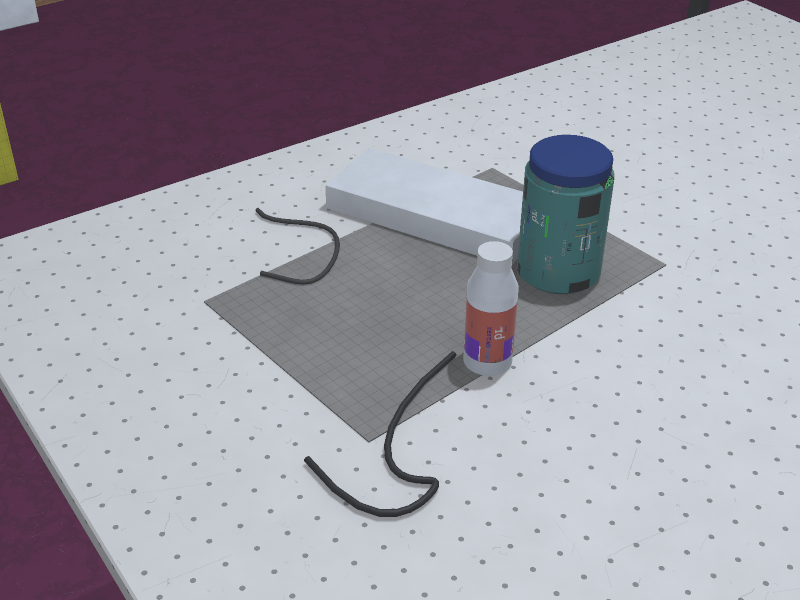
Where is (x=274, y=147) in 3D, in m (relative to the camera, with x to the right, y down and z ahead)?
(-0.358, -0.435, 3.147)

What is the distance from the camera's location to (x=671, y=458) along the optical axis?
92.4cm

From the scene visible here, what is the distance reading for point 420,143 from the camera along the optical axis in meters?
1.346

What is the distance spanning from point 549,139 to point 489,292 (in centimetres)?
20.1

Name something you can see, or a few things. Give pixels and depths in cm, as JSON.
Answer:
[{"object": "bottle", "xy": [491, 311], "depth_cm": 95.9}]

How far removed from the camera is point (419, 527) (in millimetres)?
864

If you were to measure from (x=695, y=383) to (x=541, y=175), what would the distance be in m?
0.237

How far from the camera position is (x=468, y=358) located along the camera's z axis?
100.6 cm

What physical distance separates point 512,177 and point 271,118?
6.900 feet

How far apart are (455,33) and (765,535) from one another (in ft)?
10.216

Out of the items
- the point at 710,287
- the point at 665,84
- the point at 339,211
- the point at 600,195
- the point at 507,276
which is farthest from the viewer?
the point at 665,84

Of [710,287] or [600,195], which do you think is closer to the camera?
[600,195]

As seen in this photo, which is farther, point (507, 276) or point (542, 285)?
point (542, 285)

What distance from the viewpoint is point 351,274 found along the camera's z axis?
112.8cm

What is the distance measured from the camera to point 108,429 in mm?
949

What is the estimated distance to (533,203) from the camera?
105.3cm

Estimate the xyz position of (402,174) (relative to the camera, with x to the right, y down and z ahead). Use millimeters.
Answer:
(3, -139, 1225)

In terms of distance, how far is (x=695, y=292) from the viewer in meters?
1.108
